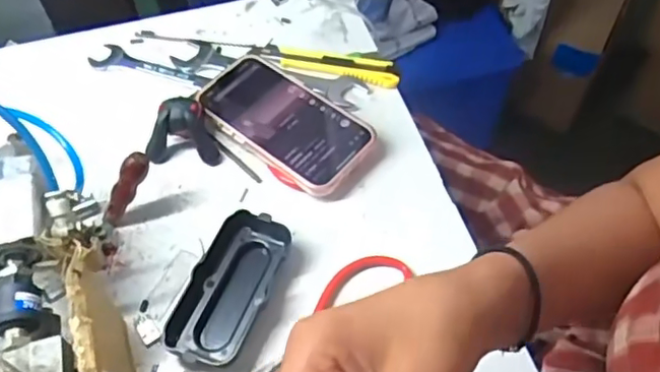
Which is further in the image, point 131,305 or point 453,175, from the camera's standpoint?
point 453,175

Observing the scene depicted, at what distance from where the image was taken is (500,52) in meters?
1.123

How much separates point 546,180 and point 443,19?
0.457 metres

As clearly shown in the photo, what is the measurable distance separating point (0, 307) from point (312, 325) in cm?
19.0

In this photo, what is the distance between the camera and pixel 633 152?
1.325 m

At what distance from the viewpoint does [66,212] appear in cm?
36.0

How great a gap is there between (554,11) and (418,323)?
39.82 inches

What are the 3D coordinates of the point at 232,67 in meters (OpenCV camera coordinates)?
(-0.088, -0.106, 0.540)

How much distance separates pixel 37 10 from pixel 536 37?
1252 millimetres

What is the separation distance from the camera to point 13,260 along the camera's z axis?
34.5 centimetres

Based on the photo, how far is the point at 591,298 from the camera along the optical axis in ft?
1.147

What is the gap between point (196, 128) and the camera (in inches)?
18.85

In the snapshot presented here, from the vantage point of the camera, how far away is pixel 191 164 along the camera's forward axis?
1.616ft

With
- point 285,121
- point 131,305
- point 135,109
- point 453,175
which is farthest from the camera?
point 453,175

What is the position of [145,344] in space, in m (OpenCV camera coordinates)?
(-0.125, 0.107, 0.411)

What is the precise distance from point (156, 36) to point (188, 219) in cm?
21.2

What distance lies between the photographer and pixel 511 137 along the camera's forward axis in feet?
4.127

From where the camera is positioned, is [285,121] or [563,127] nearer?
[285,121]

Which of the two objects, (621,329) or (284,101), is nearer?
(621,329)

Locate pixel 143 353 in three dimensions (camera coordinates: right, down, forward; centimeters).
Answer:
(-12.5, 11.2, 40.8)

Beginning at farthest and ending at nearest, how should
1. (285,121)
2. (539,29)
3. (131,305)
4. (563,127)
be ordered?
(563,127) → (539,29) → (285,121) → (131,305)

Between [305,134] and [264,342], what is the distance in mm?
167

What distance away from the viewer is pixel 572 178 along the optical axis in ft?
4.357
